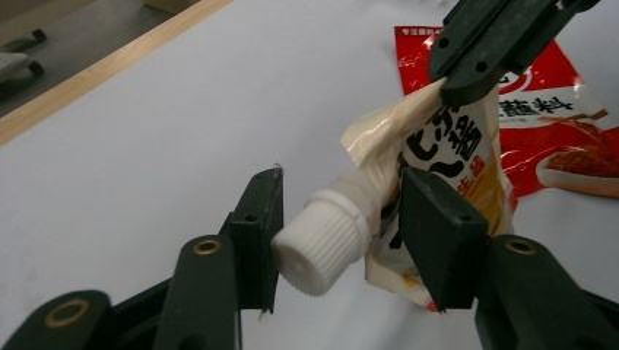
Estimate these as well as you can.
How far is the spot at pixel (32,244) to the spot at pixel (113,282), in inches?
Roughly 3.2 in.
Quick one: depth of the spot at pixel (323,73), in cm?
Looks like 33.7 cm.
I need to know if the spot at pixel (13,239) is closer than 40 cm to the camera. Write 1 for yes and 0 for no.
1
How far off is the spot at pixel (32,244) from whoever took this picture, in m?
Close to 0.240 m.
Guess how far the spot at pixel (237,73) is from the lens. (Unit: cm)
It's about 35.0 cm away.
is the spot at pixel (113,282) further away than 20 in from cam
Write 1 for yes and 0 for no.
0
